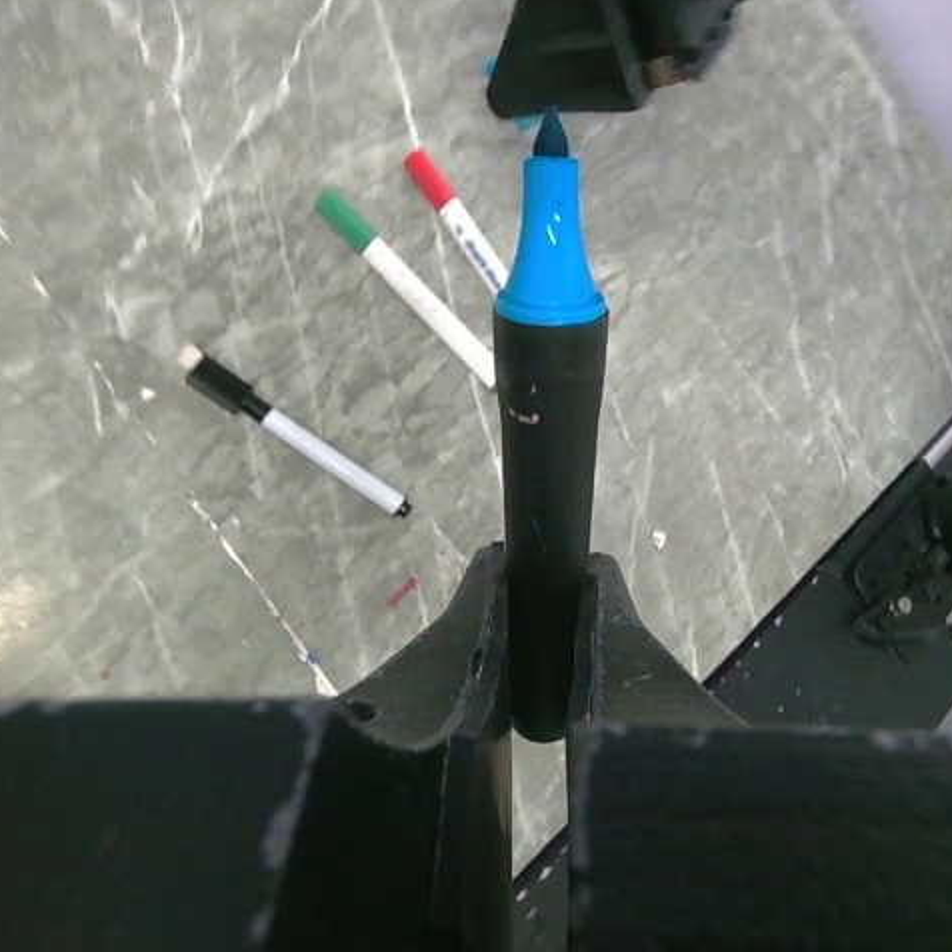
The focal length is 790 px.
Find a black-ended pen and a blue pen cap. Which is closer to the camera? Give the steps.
Black-ended pen: at (209, 377), depth ≈ 31.6 cm
Blue pen cap: at (551, 291), depth ≈ 10.4 cm
Depths: 10.4 < 31.6
Answer: blue pen cap
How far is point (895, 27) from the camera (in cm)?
62.2
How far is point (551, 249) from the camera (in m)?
0.10
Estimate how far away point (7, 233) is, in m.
0.30
